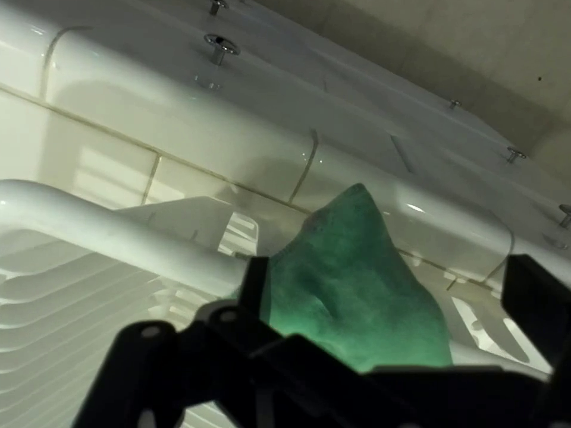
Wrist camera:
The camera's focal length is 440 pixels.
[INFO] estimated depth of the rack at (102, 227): 16.5 cm
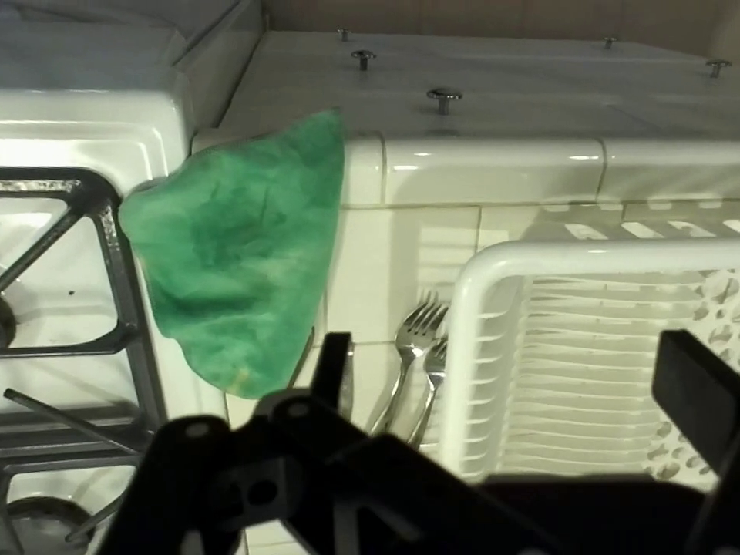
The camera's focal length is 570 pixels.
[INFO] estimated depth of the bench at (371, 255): 40.7 cm
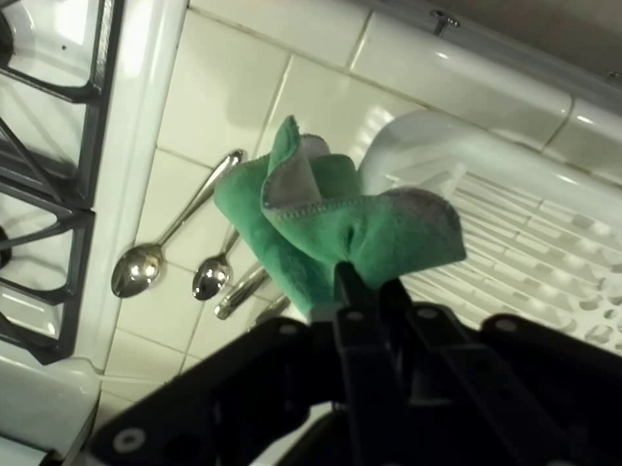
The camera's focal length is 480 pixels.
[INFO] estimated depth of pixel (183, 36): 34.8 cm
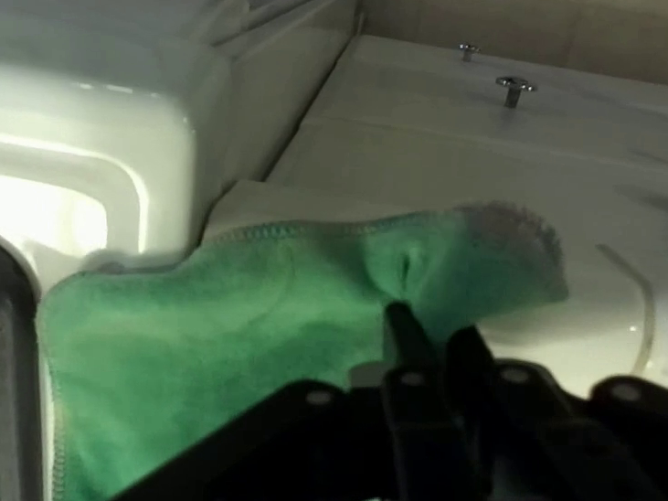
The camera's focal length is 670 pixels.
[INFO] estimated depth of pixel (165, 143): 16.7 cm
